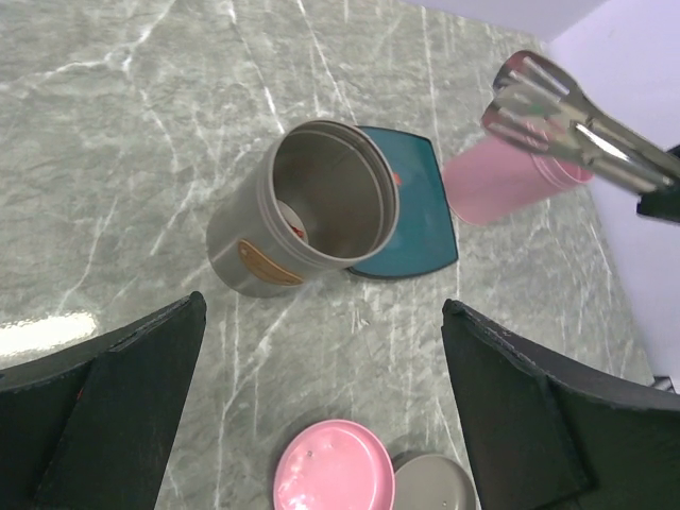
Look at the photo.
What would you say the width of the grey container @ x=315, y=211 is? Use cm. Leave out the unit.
8.9

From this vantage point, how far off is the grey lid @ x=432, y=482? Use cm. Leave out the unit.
43.7

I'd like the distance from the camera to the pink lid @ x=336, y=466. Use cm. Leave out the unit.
39.2

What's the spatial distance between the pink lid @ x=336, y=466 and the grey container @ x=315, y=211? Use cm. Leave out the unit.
24.5

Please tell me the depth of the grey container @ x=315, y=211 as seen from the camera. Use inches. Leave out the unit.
16.3

